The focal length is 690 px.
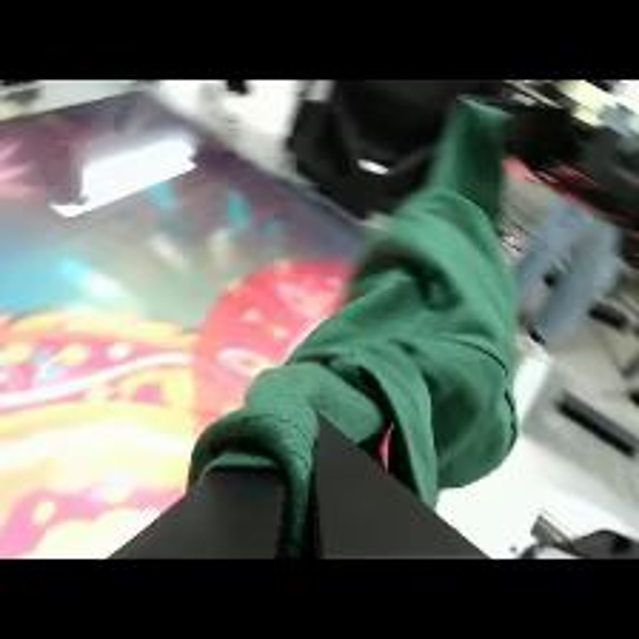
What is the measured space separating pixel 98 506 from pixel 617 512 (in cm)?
74.5

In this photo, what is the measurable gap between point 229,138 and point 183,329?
0.56m

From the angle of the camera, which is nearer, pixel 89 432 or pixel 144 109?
pixel 89 432

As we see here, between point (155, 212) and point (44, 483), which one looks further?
point (155, 212)

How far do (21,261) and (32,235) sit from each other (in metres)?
0.06

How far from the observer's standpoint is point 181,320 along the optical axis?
940mm

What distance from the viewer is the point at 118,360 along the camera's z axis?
2.790 feet

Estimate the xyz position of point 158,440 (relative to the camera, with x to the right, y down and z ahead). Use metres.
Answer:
(-0.161, 0.127, 0.791)

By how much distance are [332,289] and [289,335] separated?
0.15m

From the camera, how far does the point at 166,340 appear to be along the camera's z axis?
0.90 meters

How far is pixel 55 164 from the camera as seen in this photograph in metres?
1.08

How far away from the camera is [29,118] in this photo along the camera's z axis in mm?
1142

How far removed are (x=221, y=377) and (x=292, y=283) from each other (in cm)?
25.7

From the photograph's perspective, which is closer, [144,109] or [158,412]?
[158,412]

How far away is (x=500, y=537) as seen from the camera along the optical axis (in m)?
0.89

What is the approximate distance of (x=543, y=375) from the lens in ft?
3.87

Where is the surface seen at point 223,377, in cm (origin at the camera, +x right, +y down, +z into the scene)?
(-9.6, 6.2, 89.6)

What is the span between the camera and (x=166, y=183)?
1.16 meters

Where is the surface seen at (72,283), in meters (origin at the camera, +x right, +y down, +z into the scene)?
(-0.301, -0.063, 0.916)

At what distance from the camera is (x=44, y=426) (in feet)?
2.45

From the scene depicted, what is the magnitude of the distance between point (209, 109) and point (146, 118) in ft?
0.52
